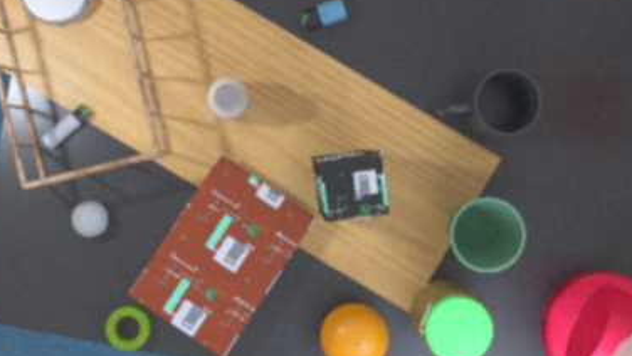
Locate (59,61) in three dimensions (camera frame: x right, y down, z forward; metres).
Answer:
(-0.314, -0.143, 1.340)

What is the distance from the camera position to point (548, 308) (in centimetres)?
135.1

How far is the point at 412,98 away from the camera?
4.454 feet

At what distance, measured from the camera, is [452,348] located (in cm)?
124.0

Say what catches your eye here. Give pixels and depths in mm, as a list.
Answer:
- cup (486, 234): 1362 mm
- battery (66, 126): 1325 mm

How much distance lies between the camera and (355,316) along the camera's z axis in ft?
4.265

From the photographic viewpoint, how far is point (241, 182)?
51.96 inches

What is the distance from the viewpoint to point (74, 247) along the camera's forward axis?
1348 millimetres

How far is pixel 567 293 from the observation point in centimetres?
133.7

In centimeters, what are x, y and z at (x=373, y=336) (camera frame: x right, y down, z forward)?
(6.7, 18.4, 129.6)

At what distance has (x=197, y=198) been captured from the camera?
1319 mm
